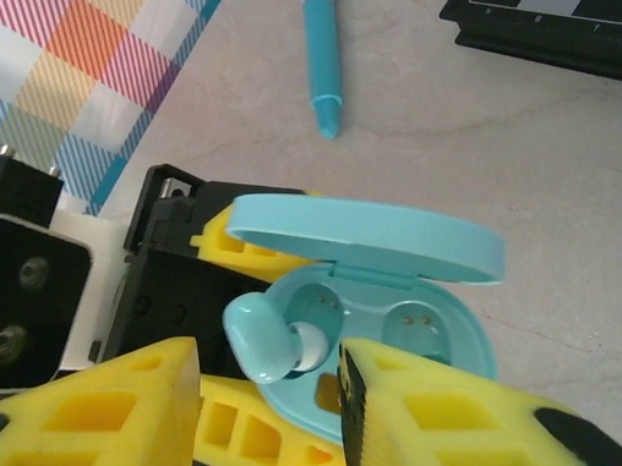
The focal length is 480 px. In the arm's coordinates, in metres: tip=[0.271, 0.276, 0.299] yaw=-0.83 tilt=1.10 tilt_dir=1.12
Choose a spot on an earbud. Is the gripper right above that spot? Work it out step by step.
Earbud: pixel (266, 333)
Going straight down, the gripper lands at: (544, 422)
Gap right in the image ≈ -0.007 m
Gap up in the image ≈ 0.008 m
Image right, in the arm's axes = (cos(yaw), sin(yaw)) = (cos(-0.83), sin(-0.83)) = (0.675, -0.738)
Image up, in the arm's axes = (-sin(yaw), cos(yaw)) = (0.738, 0.675)
Move = gap right × image right + gap up × image up = -0.007 × (0.675, -0.738) + 0.008 × (0.738, 0.675) = (0.001, 0.011) m
Target = tip + move = (0.271, 0.276) + (0.001, 0.011) = (0.272, 0.287) m
Distance to move = √(0.001² + 0.011²) = 0.011 m
Lined up (within 0.02 m)? 0.011 < 0.02, so yes
